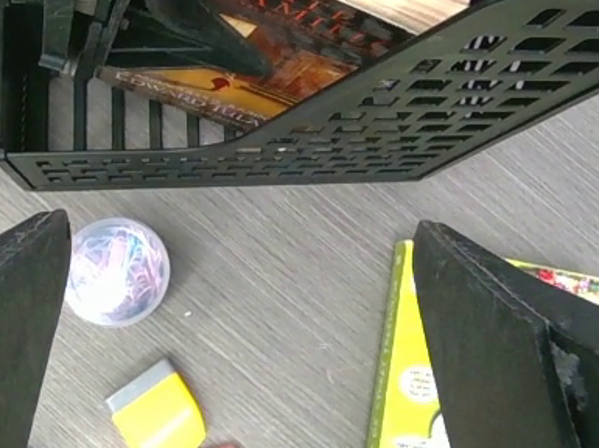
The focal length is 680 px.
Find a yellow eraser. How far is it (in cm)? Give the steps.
Position in the image: (151, 405)
Endpoints: (127, 440), (191, 397)
Apparent size = sqrt((191 - 127)^2 + (440 - 397)^2) = 77 px
Real size ≈ 4.2 cm
Depth = focal length * real size / apparent size = 680 * 4.2 / 77 = 37.1 cm
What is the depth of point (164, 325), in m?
0.410
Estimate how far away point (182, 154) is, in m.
0.355
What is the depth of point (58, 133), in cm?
42.5
